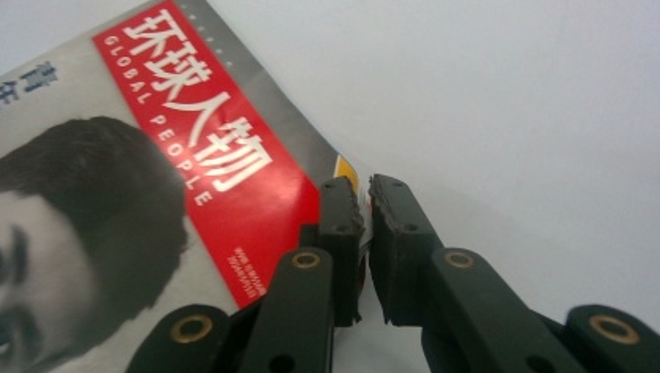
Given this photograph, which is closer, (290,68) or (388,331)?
(388,331)

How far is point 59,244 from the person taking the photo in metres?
0.143

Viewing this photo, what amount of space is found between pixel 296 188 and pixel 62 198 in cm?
10.5

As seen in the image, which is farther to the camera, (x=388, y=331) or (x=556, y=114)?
(x=556, y=114)

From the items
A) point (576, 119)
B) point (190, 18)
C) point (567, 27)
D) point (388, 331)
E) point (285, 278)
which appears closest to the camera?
point (285, 278)

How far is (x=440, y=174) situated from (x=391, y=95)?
46 millimetres

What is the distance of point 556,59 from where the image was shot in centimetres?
16.5

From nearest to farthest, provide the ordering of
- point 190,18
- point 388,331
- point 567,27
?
1. point 388,331
2. point 567,27
3. point 190,18

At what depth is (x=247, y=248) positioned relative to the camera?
5.26 inches

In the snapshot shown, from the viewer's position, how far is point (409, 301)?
7.8cm

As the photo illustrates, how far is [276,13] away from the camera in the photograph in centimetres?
19.5

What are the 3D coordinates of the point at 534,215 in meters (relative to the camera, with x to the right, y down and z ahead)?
(0.080, 0.011, 0.134)

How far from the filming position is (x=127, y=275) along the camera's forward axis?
0.442 feet

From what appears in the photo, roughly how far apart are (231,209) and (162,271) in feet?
0.116

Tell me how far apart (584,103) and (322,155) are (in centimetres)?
12.1

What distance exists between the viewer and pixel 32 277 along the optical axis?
0.453 feet

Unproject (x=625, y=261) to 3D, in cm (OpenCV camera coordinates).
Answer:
(10.8, 2.7, 12.4)

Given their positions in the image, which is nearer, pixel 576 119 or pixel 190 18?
pixel 576 119

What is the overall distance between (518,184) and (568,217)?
0.071 ft

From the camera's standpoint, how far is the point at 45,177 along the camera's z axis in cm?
15.7

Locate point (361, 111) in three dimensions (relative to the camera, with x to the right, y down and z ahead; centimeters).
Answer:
(1.5, -3.5, 16.1)

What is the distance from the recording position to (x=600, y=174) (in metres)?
0.139

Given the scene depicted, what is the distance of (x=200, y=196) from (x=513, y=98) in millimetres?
147
